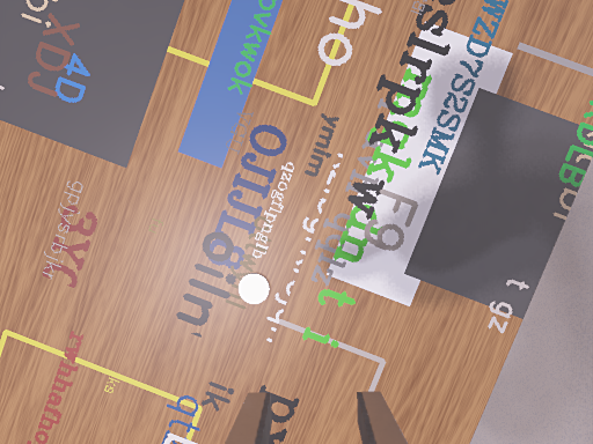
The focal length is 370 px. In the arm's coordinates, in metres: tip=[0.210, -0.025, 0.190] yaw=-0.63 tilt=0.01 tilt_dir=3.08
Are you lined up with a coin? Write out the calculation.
Coin: at (254, 288)
Going straight down, the gripper lands at: (312, 296)
Error right in the image ≈ -0.040 m
Error up in the image ≈ 0.008 m
Image right, in the arm's axes = (cos(yaw), sin(yaw)) = (cos(-0.63), sin(-0.63)) = (0.808, -0.589)
Image up, in the arm's axes = (-sin(yaw), cos(yaw)) = (0.589, 0.808)
Move = error right · image right + error up · image up = -0.040 · (0.808, -0.589) + 0.008 · (0.589, 0.808) = (-0.028, 0.030) m
Goal = tip + move = (0.210, -0.025) + (-0.028, 0.030) = (0.182, 0.005) m
Distance to move = √((-0.028)² + 0.030²) = 0.041 m
Lined up (within 0.02 m)? 0.041 ≥ 0.02, so no
